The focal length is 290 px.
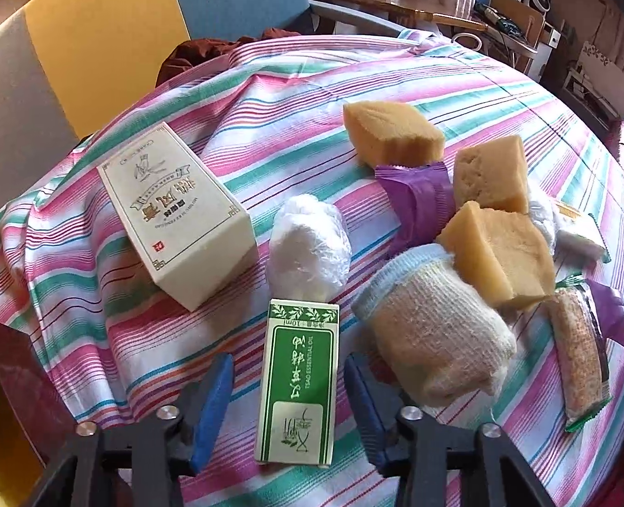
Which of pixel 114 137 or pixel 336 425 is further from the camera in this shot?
pixel 114 137

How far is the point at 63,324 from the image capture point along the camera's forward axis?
0.422ft

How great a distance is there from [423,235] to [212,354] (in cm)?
13.2

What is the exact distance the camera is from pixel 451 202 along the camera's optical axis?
0.517 ft

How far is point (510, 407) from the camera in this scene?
0.387 feet

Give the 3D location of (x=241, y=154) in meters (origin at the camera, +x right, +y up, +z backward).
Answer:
(-0.053, 0.078, -0.206)

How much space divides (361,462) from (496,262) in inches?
4.46

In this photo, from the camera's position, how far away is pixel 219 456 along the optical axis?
100mm

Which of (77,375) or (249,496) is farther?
(77,375)

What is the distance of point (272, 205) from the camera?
184 mm

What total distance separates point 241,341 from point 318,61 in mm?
320

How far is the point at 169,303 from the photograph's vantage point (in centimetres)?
14.4

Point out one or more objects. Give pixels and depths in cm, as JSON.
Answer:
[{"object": "rolled cloth", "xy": [429, 330], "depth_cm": 10.4}, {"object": "cream carton", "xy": [175, 218], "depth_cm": 11.4}, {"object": "striped tablecloth", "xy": [295, 97], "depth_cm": 25.6}, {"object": "green essential-oil box", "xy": [299, 380], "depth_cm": 10.1}]

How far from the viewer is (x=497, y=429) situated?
61mm

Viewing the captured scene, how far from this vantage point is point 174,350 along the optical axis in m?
0.130

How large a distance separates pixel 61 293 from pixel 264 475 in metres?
0.173

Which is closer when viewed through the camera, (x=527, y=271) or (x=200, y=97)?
(x=527, y=271)

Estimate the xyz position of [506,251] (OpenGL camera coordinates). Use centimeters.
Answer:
(10.1, 0.4, -12.3)
